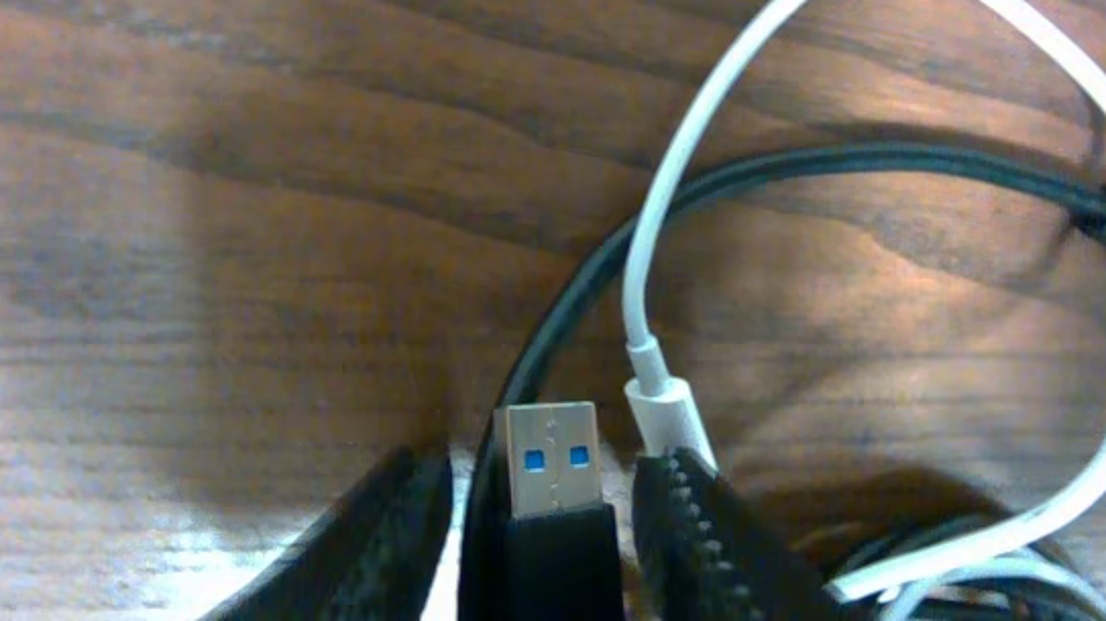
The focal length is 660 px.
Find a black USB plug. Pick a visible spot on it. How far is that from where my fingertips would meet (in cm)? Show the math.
Where the fingertips would meet: pixel (536, 489), depth ≈ 9.5 cm
Black USB plug: pixel (548, 487), depth ≈ 8.5 cm
Forward = object depth - fingertip depth = 8.5 - 9.5 = -1.0 cm
Right of the fingertips ≈ 0.2 cm
Down from the fingertips ≈ -0.4 cm
Straight-line distance = √(forward² + right² + down²) = √((-1.0)² + 0.2² + (-0.4)²) = 1.1 cm
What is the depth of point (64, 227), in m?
0.083
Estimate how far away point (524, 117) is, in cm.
9.2
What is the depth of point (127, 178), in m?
0.083
